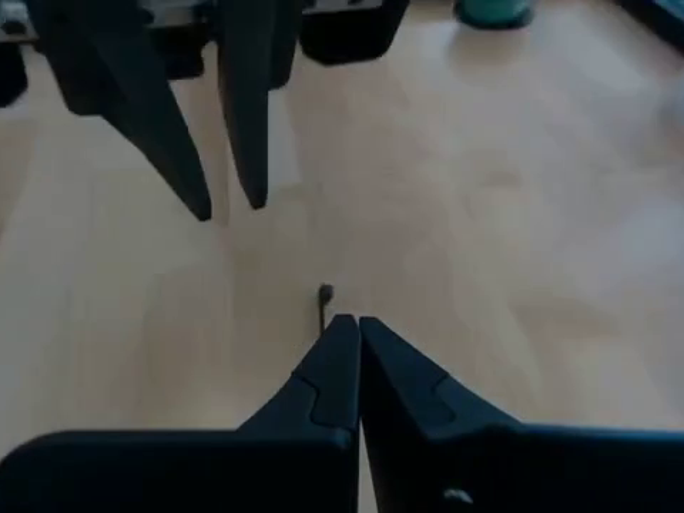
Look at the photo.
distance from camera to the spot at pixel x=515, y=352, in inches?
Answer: 8.5 inches
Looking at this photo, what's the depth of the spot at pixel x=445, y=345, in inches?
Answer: 8.6 inches
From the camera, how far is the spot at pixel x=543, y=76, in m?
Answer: 0.360 meters
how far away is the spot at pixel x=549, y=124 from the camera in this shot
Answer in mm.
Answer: 322 millimeters
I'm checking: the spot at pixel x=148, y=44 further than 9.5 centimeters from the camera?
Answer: Yep
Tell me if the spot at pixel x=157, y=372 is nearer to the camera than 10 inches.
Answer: Yep
